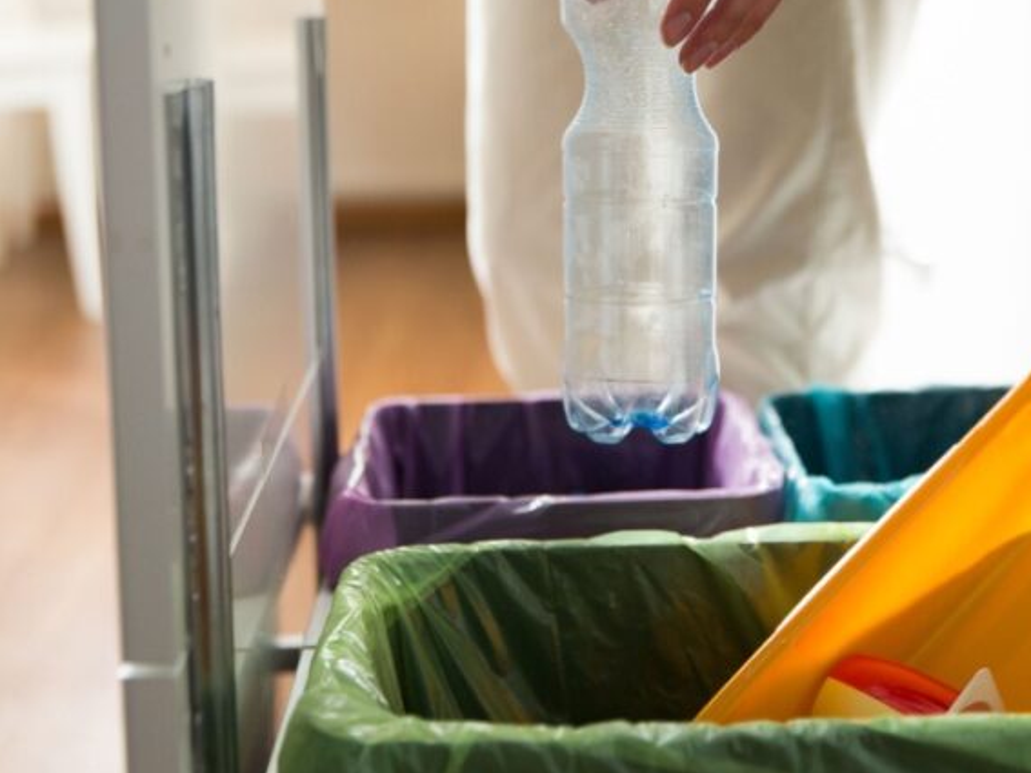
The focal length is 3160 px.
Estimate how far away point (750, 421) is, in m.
1.332
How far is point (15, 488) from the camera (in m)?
2.118
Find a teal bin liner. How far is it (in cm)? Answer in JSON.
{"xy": [866, 442], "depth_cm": 141.3}
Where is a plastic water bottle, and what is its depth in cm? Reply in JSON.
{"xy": [639, 188], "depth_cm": 125.2}
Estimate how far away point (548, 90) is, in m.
1.419
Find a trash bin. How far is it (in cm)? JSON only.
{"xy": [535, 479], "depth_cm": 140.5}
